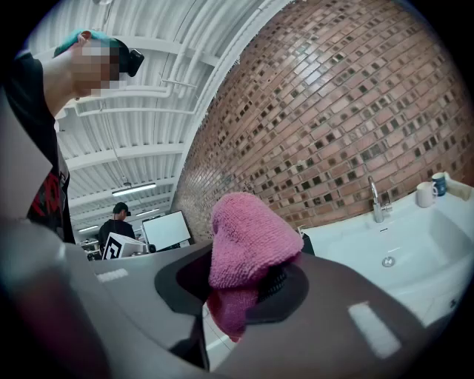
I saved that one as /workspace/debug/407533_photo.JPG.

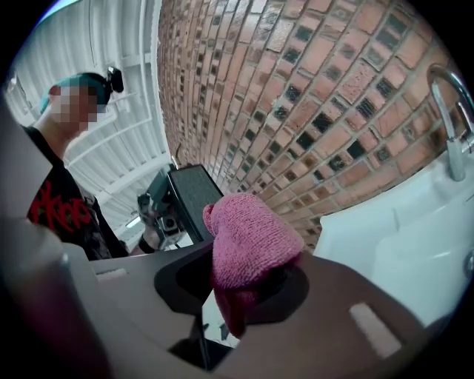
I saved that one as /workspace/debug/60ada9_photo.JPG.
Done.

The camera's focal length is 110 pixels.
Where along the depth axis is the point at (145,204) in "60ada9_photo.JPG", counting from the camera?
21 centimetres
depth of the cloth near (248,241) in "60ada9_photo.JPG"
7 centimetres
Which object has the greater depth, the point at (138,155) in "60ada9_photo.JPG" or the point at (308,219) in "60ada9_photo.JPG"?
The point at (138,155) in "60ada9_photo.JPG"
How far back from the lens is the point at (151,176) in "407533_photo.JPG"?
301 centimetres
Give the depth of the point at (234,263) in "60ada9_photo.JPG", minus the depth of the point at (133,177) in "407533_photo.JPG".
-248 centimetres
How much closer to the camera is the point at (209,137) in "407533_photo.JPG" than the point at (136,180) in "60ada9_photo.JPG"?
43 centimetres
